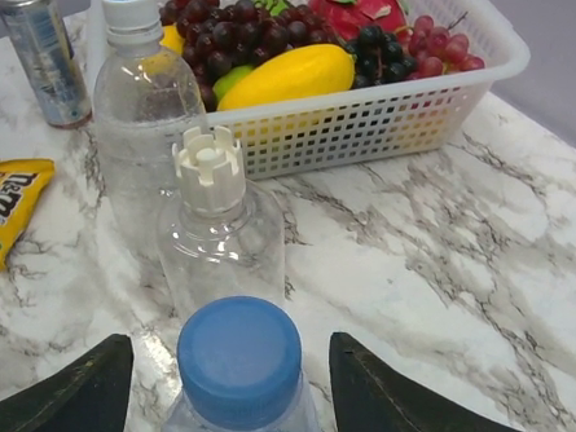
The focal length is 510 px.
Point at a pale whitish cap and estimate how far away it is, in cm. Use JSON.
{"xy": [210, 161], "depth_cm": 22.4}
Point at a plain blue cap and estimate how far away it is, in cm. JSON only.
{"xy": [238, 347], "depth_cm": 13.1}
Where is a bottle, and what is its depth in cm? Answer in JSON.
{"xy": [218, 225], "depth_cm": 24.6}
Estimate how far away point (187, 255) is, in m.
0.25
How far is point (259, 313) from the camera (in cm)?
13.8
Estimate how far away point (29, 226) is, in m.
0.46
